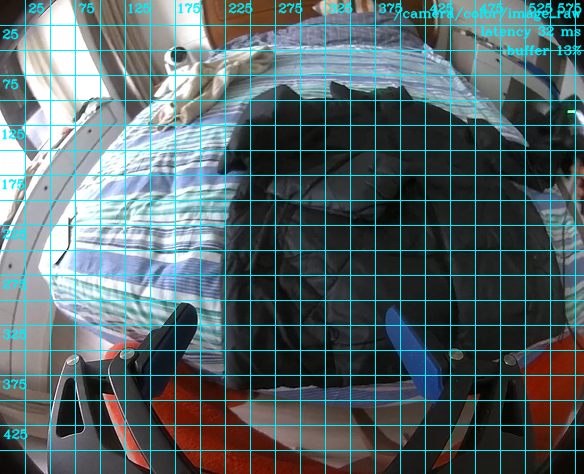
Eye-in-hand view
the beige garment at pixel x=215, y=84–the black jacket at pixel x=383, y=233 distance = 0.685 m.
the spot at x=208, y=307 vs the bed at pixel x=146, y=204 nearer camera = The spot at x=208, y=307.
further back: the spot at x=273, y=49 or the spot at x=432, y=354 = The spot at x=273, y=49.
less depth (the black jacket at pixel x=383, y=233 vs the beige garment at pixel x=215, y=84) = The black jacket.
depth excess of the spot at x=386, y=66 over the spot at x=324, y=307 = 0.457 m.
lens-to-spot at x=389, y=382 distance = 0.165 m.
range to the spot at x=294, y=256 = 0.227 m.
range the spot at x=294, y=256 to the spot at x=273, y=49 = 1.304 m.
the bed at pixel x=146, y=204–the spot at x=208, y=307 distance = 0.264 m.
